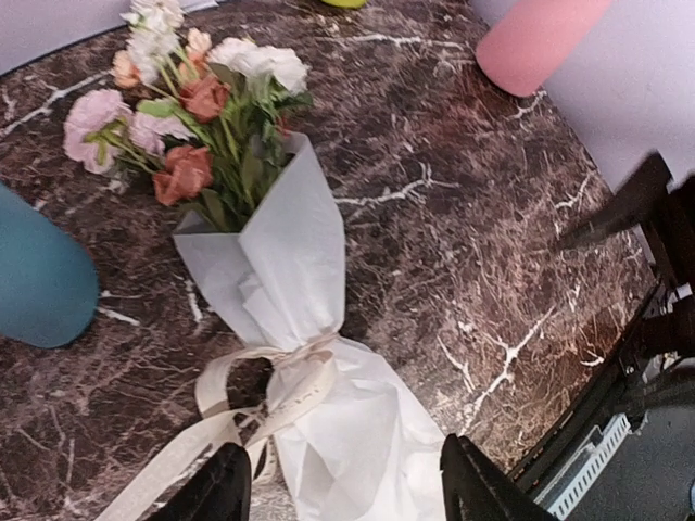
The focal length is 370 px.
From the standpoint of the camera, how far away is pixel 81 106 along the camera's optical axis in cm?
25.1

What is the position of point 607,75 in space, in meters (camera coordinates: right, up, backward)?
(0.503, 0.349, -0.508)

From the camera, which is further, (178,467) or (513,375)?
(513,375)

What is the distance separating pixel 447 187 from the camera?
422mm

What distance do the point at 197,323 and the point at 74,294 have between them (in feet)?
0.35

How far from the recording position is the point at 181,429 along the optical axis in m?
0.27

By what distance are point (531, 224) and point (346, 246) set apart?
264mm

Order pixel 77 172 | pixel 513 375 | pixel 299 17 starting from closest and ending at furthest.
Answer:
1. pixel 77 172
2. pixel 513 375
3. pixel 299 17

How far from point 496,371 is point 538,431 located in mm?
98

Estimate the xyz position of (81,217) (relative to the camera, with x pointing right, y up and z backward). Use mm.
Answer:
(-243, 42, -294)

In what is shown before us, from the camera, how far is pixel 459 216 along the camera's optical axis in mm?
412

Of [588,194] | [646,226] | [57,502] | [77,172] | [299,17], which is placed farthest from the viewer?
[588,194]

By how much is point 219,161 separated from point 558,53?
1.645 feet

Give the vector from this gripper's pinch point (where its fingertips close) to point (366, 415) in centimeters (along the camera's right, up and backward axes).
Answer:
(1.8, -5.6, -15.9)

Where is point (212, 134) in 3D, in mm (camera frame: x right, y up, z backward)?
(-109, 111, -298)

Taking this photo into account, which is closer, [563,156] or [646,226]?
[646,226]

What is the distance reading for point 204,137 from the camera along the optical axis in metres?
0.31

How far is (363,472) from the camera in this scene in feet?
0.73

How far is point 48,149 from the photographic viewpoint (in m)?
0.30

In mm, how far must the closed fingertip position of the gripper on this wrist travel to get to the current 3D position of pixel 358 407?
168

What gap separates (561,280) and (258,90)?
0.43 meters

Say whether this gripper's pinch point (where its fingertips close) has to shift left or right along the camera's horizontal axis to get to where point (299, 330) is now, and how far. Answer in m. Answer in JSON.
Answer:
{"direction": "left", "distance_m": 0.031}

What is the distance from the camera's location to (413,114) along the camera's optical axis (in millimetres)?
445

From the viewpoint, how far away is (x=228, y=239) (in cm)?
27.8

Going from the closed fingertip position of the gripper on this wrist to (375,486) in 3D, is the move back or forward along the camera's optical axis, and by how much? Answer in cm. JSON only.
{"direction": "forward", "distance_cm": 11.2}

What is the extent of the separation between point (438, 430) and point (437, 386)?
52mm
